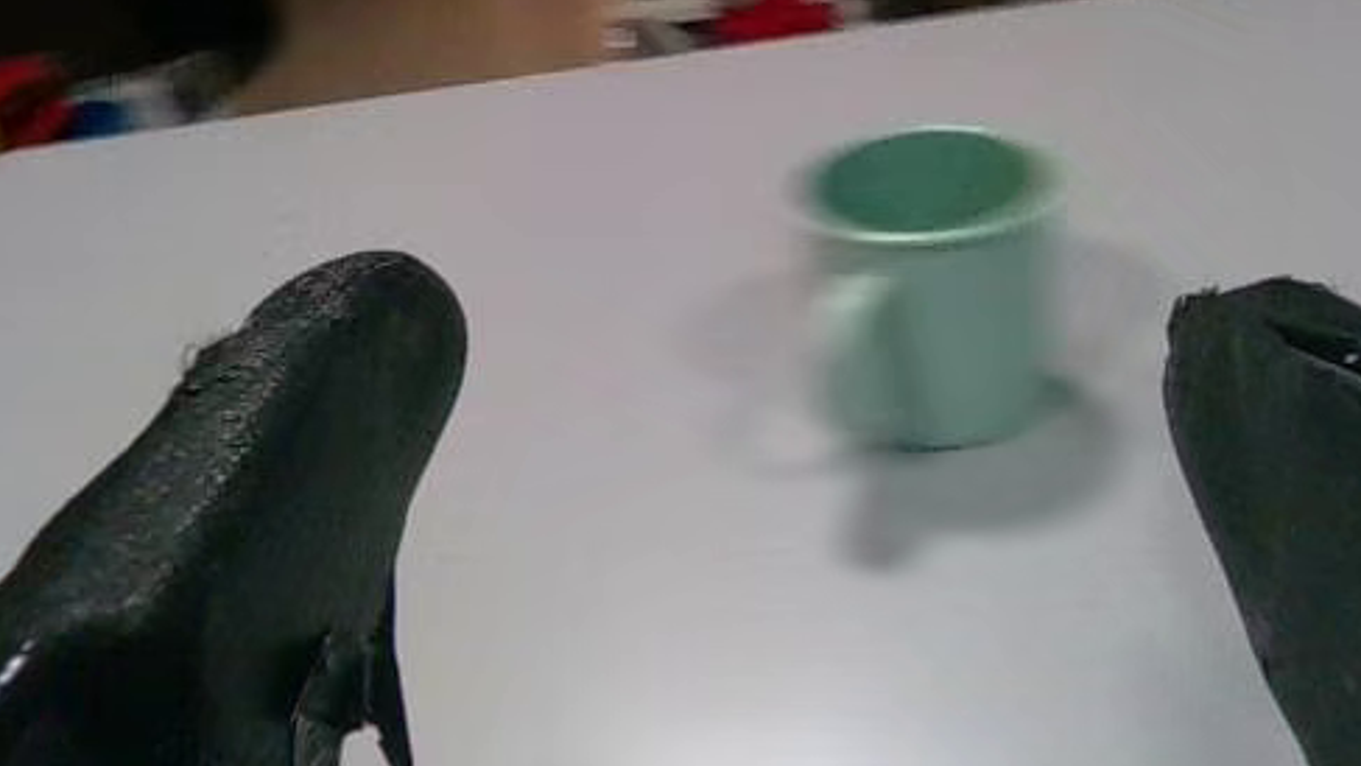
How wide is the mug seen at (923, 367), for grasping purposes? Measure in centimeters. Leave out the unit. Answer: 7.3
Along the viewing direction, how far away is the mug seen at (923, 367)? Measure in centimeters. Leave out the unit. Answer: 35.1
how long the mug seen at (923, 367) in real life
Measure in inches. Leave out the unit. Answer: 4.2
